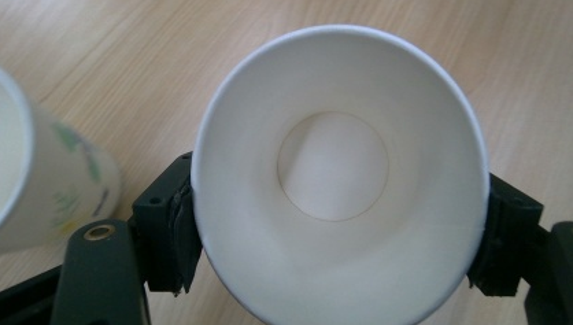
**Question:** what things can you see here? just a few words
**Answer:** two cups, black gripper, wooden surface

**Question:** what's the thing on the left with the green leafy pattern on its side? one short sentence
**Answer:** it's a white paper cup with a printed plant design.

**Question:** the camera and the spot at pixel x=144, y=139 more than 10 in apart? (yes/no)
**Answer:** no

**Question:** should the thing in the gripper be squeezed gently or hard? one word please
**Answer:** gently

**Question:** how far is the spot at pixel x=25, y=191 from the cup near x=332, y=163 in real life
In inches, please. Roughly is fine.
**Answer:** I'd say 4 in.

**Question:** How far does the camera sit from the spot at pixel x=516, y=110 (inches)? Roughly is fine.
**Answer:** Looks like 8 in.

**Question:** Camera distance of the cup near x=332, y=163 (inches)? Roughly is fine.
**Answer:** It's 5 in away.

